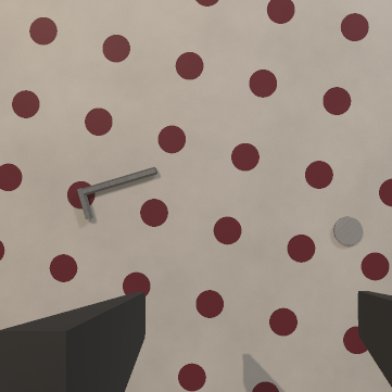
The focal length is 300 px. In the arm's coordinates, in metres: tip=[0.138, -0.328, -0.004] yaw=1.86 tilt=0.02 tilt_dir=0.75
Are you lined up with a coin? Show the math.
Coin: at (347, 230)
Spot straight below the gripper: (239, 263)
Error right in the image: about 0.071 m
Error up in the image: about 0.022 m
Image right, in the arm's axes = (cos(yaw), sin(yaw)) = (cos(1.86), sin(1.86)) = (-0.285, 0.958)
Image up, in the arm's axes = (-sin(yaw), cos(yaw)) = (-0.958, -0.285)
Move = error right * image right + error up * image up = 0.071 * (-0.285, 0.958) + 0.022 * (-0.958, -0.285) = (-0.041, 0.062) m
New position = tip + move = (0.138, -0.328) + (-0.041, 0.062) = (0.097, -0.266) m
Distance to move = sqrt((-0.041)^2 + 0.062^2) = 0.074 m
Lined up (within 0.02 m)? 0.074 >= 0.02, so no
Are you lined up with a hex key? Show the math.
Hex key: at (109, 185)
Spot straight below the gripper: (239, 263)
Error right in the image: about -0.085 m
Error up in the image: about 0.054 m
Image right, in the arm's axes = (cos(yaw), sin(yaw)) = (cos(1.86), sin(1.86)) = (-0.285, 0.958)
Image up, in the arm's axes = (-sin(yaw), cos(yaw)) = (-0.958, -0.285)
Move = error right * image right + error up * image up = -0.085 * (-0.285, 0.958) + 0.054 * (-0.958, -0.285) = (-0.028, -0.097) m
New position = tip + move = (0.138, -0.328) + (-0.028, -0.097) = (0.110, -0.425) m
Distance to move = sqrt((-0.028)^2 + (-0.097)^2) = 0.101 m
Lined up (within 0.02 m)? 0.101 >= 0.02, so no
